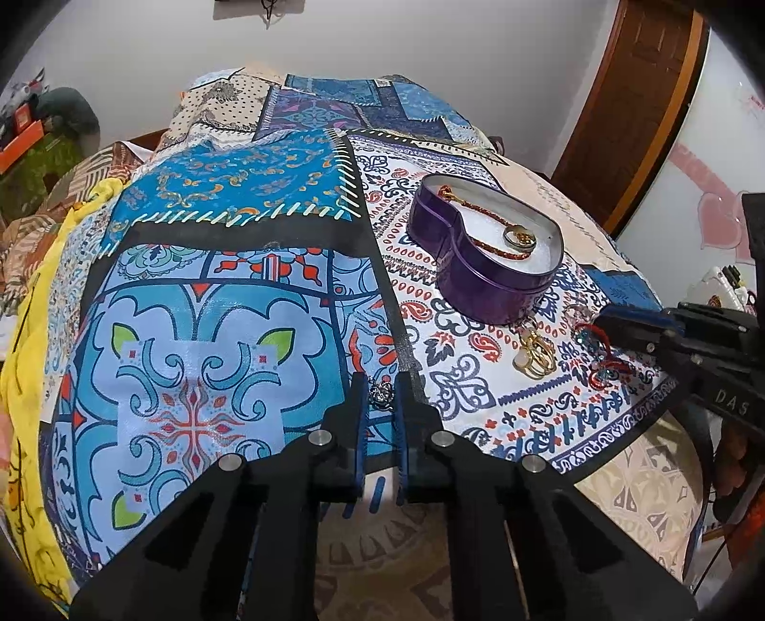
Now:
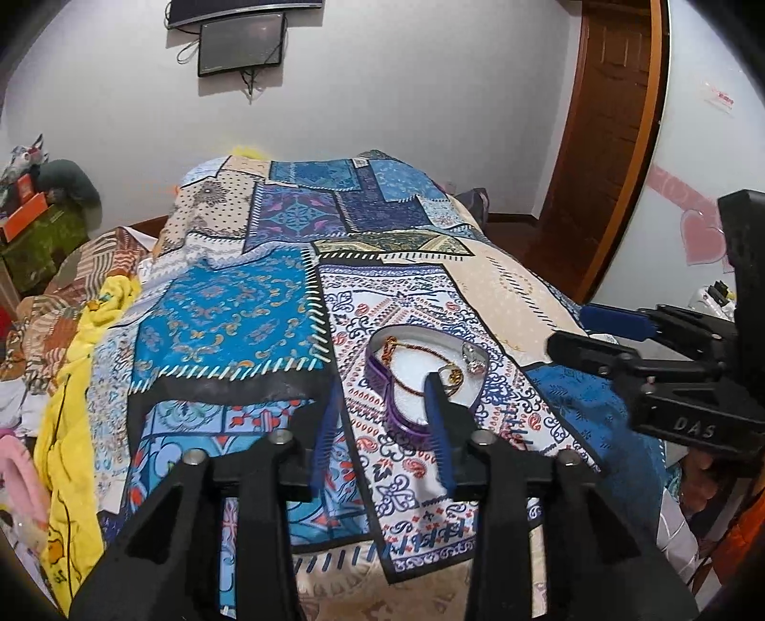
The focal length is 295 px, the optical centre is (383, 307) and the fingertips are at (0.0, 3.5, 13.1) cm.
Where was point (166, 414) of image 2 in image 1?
[128, 262]
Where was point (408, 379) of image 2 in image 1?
[471, 230]
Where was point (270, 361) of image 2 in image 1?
[284, 205]
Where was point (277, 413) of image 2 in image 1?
[287, 260]
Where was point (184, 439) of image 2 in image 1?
[144, 290]
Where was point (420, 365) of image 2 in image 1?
[481, 223]
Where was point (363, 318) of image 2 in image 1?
[401, 180]
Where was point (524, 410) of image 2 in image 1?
[594, 303]
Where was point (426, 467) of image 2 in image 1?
[500, 348]
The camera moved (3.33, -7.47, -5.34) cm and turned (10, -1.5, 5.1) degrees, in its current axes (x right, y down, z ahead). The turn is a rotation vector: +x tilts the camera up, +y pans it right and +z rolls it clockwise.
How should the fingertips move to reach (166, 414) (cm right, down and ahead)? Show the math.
In image 1: (128, 262)
Lens distortion: too large to triangulate
Depth by eye ≈ 16.9 cm
Right of the camera ≈ -16.7 cm
Down from the camera ≈ 8.2 cm
From the fingertips = (right, down, depth) - fingertips = (-16.7, 8.2, 16.9) - (0.0, 3.5, 13.1) = (-16.7, 4.7, 3.8) cm
Between the fingers? no
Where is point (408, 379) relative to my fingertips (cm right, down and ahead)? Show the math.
In image 1: (471, 230)
Lens distortion: small
With the camera's turn undone = (471, 230) rotated by (-10, 1.5, -5.1) degrees = (472, 275)
Parallax in y = 275 - 379 = -104 px
Pixels from centre = 275 - 307 = -32 px
Depth = (focal length · move down - pixels from centre · move ahead) / parallax = (295 · (-7.47) - (-32) · (-5.34)) / (-104) = (-2203.65 - 170.88) / (-104) = -2374.53 / (-104) = 22.8 cm
Right of the camera ≈ 2.0 cm
Down from the camera ≈ 5.7 cm
From the fingertips = (right, down, depth) - fingertips = (2.0, 5.7, 22.8) - (0.0, 3.5, 13.1) = (2.0, 2.2, 9.7) cm
Between the fingers? no
